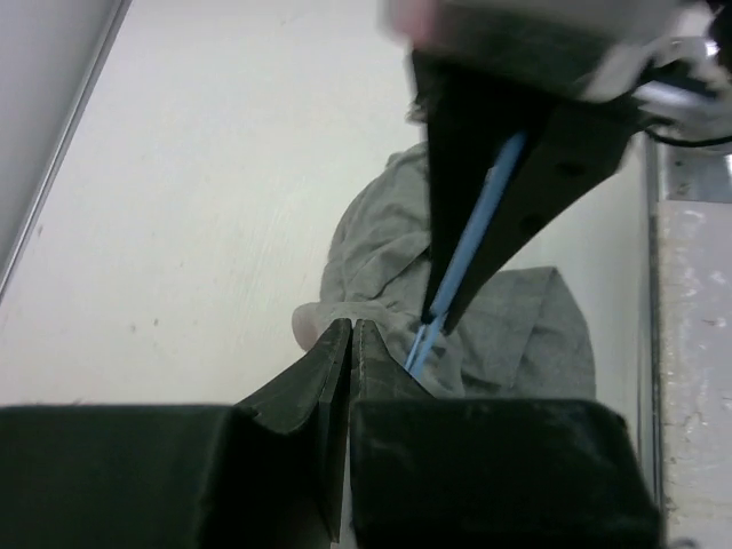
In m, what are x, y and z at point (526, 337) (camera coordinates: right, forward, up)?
(0.146, 0.413, -0.053)

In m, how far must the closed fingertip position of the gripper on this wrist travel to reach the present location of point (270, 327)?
0.330

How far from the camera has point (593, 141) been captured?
107 millimetres

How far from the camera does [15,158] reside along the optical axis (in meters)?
0.578

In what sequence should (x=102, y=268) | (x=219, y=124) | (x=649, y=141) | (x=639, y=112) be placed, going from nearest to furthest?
(x=639, y=112), (x=649, y=141), (x=102, y=268), (x=219, y=124)

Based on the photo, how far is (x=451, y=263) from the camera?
171 mm

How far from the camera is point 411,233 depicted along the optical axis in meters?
0.409

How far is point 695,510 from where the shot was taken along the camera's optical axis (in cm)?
35.8

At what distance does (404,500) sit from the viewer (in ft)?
0.100

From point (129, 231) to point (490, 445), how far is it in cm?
57.8

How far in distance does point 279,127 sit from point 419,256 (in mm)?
265

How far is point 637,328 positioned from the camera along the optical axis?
41.2cm

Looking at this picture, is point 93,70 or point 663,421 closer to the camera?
point 663,421

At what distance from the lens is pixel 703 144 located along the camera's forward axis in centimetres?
43.5

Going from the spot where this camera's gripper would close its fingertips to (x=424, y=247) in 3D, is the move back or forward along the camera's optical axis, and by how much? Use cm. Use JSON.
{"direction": "forward", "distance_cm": 25.5}

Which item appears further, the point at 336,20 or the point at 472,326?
the point at 336,20

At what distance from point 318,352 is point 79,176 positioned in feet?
1.959

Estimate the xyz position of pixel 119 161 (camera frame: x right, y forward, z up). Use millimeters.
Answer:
(-317, 562, 151)

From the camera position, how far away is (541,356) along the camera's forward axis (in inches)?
16.24

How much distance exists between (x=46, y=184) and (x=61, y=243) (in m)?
0.100

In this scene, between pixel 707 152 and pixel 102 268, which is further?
pixel 102 268

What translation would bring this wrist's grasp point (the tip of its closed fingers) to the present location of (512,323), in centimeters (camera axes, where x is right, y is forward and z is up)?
(14.1, 27.0, -2.4)

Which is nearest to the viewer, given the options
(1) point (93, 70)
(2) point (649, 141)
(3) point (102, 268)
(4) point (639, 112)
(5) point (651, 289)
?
(4) point (639, 112)

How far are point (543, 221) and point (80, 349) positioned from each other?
51.7 cm

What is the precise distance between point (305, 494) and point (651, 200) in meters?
0.499

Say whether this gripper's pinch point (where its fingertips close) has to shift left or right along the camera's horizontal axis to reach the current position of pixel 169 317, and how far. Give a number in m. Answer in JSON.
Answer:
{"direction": "left", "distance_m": 0.211}

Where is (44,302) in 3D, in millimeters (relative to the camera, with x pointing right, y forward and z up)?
(-378, 513, -26)
